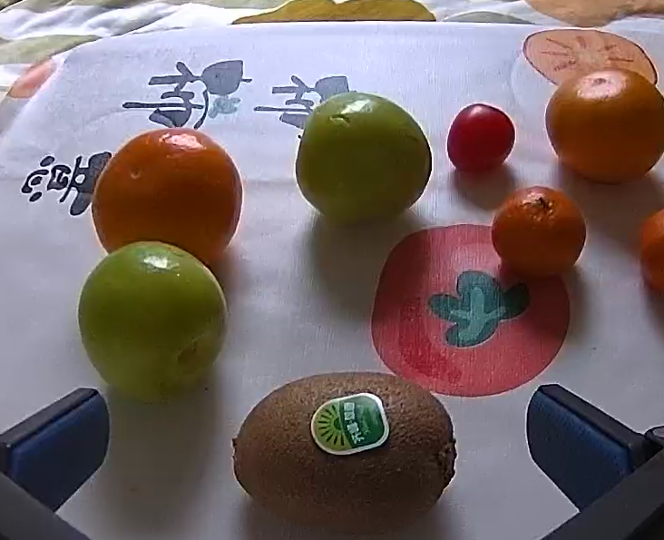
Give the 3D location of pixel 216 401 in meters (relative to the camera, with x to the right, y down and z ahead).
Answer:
(-0.041, 0.047, 0.233)

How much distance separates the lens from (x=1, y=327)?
0.855 feet

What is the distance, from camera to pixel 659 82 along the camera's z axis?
35.4cm

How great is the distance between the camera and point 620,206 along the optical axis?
28.6cm

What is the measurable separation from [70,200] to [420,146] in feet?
0.562

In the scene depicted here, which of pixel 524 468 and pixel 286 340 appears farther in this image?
pixel 286 340

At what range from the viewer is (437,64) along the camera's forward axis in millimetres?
375

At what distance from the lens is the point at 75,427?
0.410 feet

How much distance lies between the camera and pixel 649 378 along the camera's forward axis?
226mm

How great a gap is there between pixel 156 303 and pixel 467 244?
132 mm

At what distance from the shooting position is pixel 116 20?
2.867 ft

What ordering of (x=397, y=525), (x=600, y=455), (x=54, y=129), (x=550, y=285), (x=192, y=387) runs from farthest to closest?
(x=54, y=129), (x=550, y=285), (x=192, y=387), (x=397, y=525), (x=600, y=455)

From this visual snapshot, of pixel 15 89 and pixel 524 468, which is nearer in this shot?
pixel 524 468

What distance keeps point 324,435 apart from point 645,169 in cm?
20.1

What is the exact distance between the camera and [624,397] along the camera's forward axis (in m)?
0.221

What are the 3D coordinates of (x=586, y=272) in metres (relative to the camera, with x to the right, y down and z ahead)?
(0.103, 0.002, 0.262)

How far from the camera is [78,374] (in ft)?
0.800

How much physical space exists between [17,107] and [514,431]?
33.0cm

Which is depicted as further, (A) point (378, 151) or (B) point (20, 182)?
(B) point (20, 182)

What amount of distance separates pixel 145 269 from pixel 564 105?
19.3 centimetres

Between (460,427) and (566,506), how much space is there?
4.6 centimetres

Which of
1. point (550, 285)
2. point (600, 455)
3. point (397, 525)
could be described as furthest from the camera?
point (550, 285)

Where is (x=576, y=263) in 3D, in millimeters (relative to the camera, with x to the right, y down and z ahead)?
(100, -2, 265)
